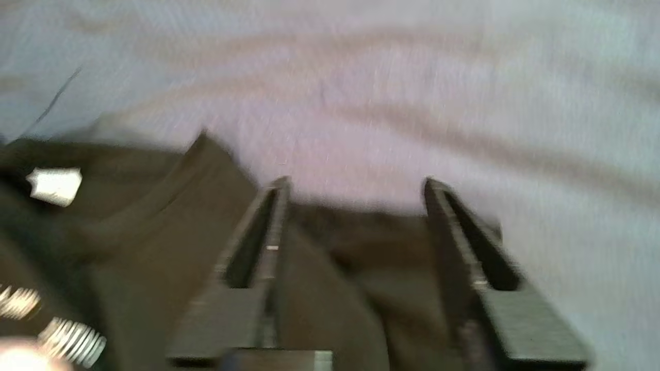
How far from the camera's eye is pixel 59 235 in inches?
8.14

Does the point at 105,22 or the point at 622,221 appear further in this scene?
the point at 105,22

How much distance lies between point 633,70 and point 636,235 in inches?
3.73

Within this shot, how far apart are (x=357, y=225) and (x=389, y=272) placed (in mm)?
30

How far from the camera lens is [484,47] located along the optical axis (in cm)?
20.5

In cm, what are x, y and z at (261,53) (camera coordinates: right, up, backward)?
(-4.9, 9.2, -22.9)

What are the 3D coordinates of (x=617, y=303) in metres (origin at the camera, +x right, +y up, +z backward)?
(0.137, -0.056, -0.158)

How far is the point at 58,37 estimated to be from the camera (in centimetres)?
26.2

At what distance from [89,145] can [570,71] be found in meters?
0.31

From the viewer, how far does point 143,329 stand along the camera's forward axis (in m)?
0.19

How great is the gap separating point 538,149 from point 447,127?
5.0cm

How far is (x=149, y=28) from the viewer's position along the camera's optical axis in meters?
0.25

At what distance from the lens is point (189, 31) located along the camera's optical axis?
0.24m

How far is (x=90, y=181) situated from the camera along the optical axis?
0.22 meters

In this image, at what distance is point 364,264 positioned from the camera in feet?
0.60

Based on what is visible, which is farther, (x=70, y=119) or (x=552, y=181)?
(x=70, y=119)

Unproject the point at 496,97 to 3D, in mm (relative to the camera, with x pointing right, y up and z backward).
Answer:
(98, 53, -196)

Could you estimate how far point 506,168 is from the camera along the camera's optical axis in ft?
0.60

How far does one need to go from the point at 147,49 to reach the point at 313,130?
0.15 metres

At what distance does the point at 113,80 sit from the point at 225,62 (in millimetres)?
90

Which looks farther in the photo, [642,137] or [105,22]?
[105,22]
